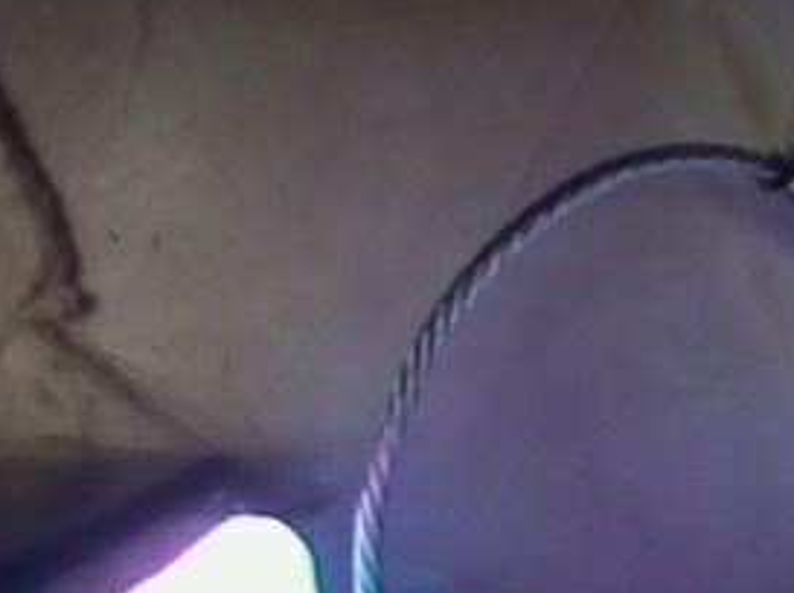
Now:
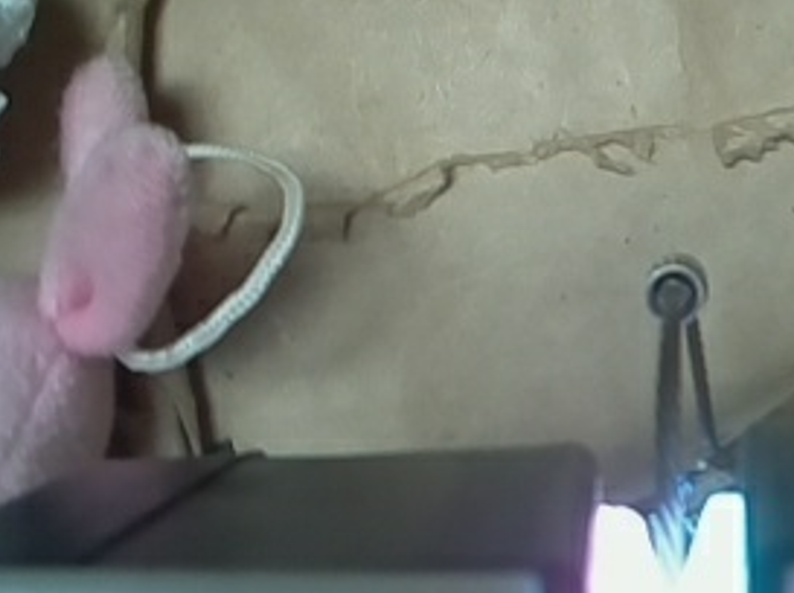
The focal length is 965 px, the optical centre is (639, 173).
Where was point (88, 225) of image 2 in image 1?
out of view
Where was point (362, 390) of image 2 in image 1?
out of view
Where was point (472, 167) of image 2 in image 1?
out of view
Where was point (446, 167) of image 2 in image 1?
out of view
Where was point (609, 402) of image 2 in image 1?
out of view
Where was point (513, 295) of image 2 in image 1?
out of view
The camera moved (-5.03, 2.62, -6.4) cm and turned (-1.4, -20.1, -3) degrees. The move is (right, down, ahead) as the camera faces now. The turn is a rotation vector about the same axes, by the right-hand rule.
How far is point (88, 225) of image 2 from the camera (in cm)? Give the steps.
Match in image 1: out of view, so can't triangulate
Estimated depth ≈ 9.8 cm
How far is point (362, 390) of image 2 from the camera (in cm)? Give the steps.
Match in image 1: out of view, so can't triangulate
Estimated depth ≈ 13.1 cm
